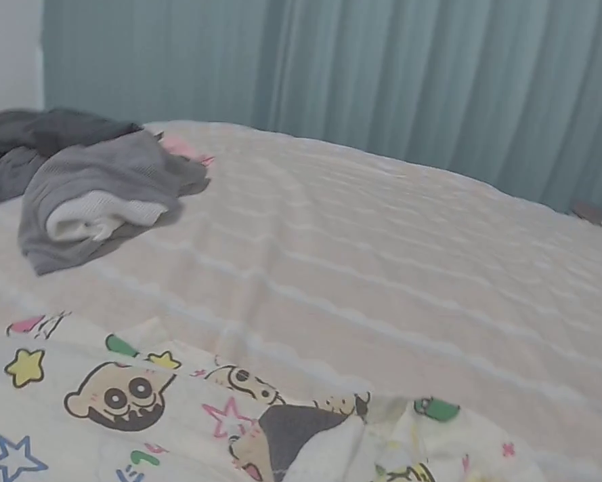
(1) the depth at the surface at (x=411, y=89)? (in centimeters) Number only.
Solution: 135.1
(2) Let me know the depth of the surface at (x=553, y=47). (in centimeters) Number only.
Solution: 110.3
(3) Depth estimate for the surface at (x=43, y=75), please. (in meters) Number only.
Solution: 1.851
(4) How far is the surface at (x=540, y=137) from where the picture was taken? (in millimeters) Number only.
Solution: 1240
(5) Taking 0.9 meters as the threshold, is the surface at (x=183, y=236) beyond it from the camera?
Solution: no
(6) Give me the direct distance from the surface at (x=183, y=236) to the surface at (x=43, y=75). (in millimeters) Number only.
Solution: 2339
